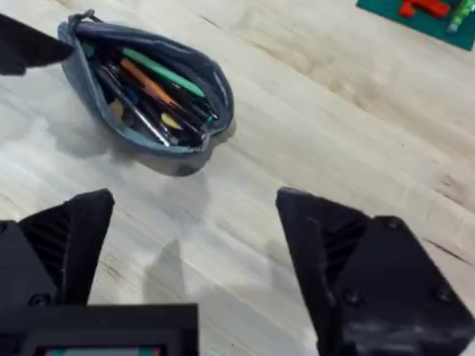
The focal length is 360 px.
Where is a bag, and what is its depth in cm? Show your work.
Pixel: (83, 28)
Opposite edges: (120, 137), (160, 35)
Apparent span = sqrt((160 - 120)^2 + (137 - 35)^2) = 110 px
Physical span ≈ 11.4 cm
Depth = focal length * physical span / apparent span = 360 * 11.4 / 110 = 37.3 cm
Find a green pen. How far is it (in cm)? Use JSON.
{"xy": [132, 53], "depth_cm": 41.8}
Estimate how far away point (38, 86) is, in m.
0.47
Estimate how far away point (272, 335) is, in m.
0.40
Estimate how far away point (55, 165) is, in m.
0.45
